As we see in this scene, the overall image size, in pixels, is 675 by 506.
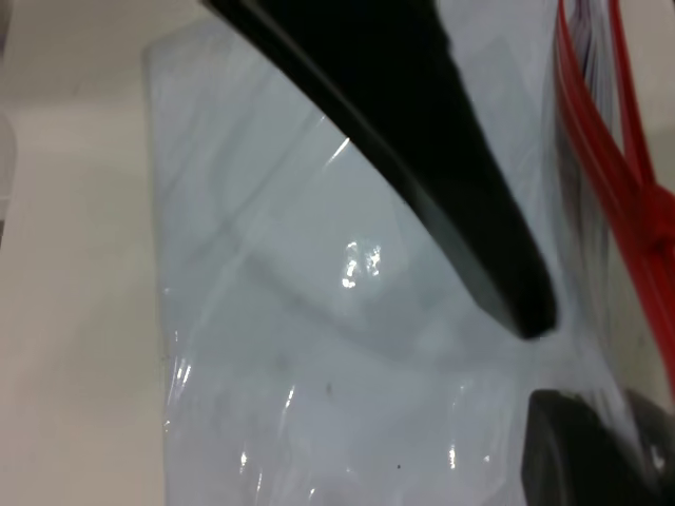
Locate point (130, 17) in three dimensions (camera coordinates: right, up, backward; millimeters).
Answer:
(-119, 142, -381)

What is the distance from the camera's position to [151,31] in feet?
1.22

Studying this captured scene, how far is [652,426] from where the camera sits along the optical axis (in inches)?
4.38

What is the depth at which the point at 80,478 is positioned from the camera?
0.27 meters

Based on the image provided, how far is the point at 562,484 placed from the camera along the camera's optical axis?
0.305 feet

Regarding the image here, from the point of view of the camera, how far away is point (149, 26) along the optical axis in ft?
1.22

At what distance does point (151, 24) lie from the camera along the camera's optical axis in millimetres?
372

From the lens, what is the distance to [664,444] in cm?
10.6

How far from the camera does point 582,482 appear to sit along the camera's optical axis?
0.09 metres

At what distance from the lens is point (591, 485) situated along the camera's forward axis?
0.299 ft
